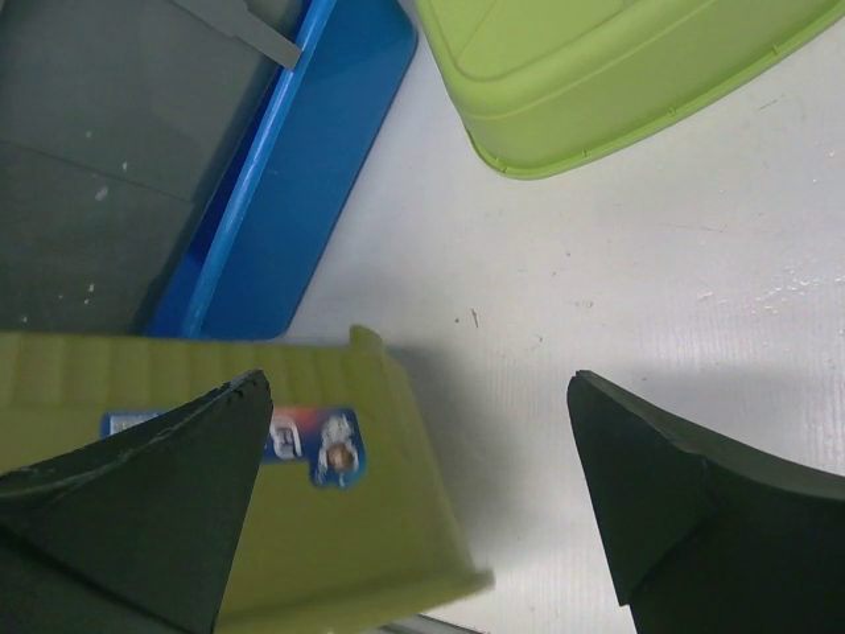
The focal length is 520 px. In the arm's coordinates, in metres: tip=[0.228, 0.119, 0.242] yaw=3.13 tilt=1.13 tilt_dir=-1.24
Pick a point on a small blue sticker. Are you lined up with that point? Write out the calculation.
Small blue sticker: pixel (321, 436)
Spot straight below the gripper: (623, 387)
Gap right in the image ≈ -0.124 m
Gap up in the image ≈ -0.027 m
Image right, in the arm's axes = (cos(yaw), sin(yaw)) = (cos(3.13), sin(3.13)) = (-1.000, 0.012)
Image up, in the arm's axes = (-sin(yaw), cos(yaw)) = (-0.012, -1.000)
Move = gap right × image right + gap up × image up = -0.124 × (-1.000, 0.012) + (-0.027) × (-0.012, -1.000) = (0.124, 0.026) m
Target = tip + move = (0.228, 0.119) + (0.124, 0.026) = (0.352, 0.145) m
Length of the move = √(0.124² + 0.026²) = 0.127 m
Lined up (within 0.02 m)? 0.127 ≥ 0.02, so no
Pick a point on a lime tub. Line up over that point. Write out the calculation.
Lime tub: pixel (559, 82)
Spot straight below the gripper: (623, 387)
Gap right in the image ≈ -0.011 m
Gap up in the image ≈ 0.180 m
Image right, in the arm's axes = (cos(yaw), sin(yaw)) = (cos(3.13), sin(3.13)) = (-1.000, 0.012)
Image up, in the arm's axes = (-sin(yaw), cos(yaw)) = (-0.012, -1.000)
Move = gap right × image right + gap up × image up = -0.011 × (-1.000, 0.012) + 0.180 × (-0.012, -1.000) = (0.009, -0.180) m
Target = tip + move = (0.228, 0.119) + (0.009, -0.180) = (0.237, -0.061) m
Length of the move = √(0.009² + (-0.180)²) = 0.180 m
Lined up before moving (within 0.02 m)? 0.180 ≥ 0.02, so no
